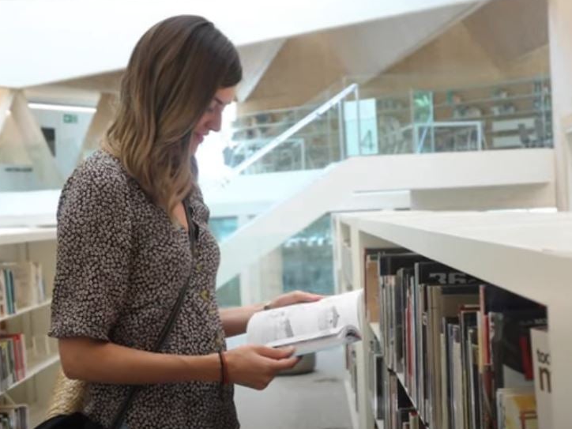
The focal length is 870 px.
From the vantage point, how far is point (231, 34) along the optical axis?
12.9 m

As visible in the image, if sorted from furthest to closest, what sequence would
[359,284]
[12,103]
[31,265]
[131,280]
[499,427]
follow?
[12,103], [31,265], [359,284], [131,280], [499,427]

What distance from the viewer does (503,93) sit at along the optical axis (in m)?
11.7

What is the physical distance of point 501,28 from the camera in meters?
15.1

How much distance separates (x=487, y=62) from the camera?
53.1 feet

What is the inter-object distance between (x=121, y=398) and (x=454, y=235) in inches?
26.3

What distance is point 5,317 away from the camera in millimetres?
5606

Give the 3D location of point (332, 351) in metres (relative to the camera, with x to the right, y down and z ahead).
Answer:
(0.58, 1.75, 11.16)

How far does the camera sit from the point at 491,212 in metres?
2.99

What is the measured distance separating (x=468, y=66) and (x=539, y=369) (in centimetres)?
1619

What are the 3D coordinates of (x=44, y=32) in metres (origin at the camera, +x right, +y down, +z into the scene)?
(-3.66, -2.76, 13.11)

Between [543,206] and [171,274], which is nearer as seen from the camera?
[171,274]

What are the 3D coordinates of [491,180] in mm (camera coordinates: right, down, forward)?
(2600, -431, 11277)

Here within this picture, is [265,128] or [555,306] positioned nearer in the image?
[555,306]

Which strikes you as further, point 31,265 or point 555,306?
point 31,265

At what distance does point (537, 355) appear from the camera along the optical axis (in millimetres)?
1070

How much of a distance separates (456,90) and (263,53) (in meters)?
5.29

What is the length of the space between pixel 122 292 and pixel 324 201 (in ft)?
33.6

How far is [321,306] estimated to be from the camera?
6.16ft

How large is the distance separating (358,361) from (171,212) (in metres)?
3.09

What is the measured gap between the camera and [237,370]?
160 cm

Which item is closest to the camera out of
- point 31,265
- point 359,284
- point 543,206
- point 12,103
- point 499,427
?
point 499,427

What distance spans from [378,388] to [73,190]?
7.67 ft
